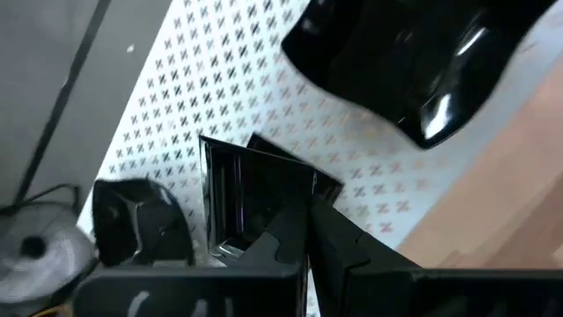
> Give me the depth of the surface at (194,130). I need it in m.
Roughly 0.205 m from the viewpoint.
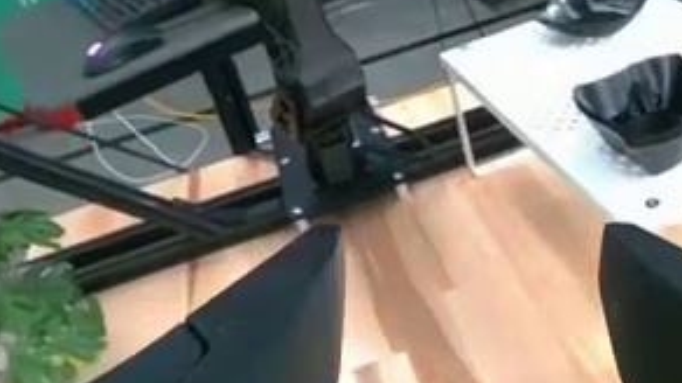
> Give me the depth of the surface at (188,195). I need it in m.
Roughly 0.913 m from the viewpoint.
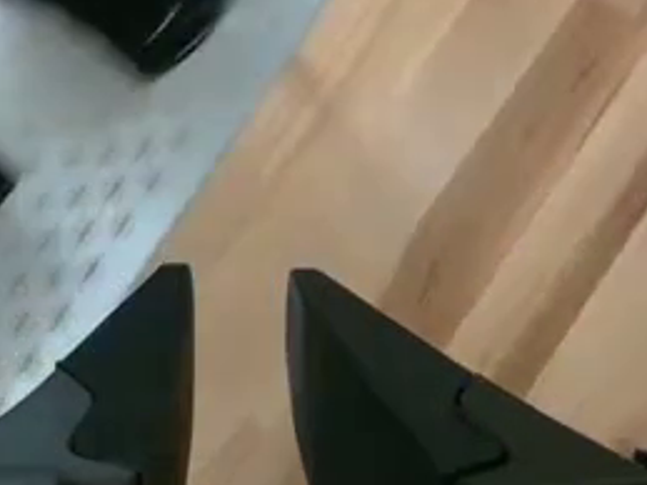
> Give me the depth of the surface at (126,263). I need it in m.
Roughly 0.237 m from the viewpoint.
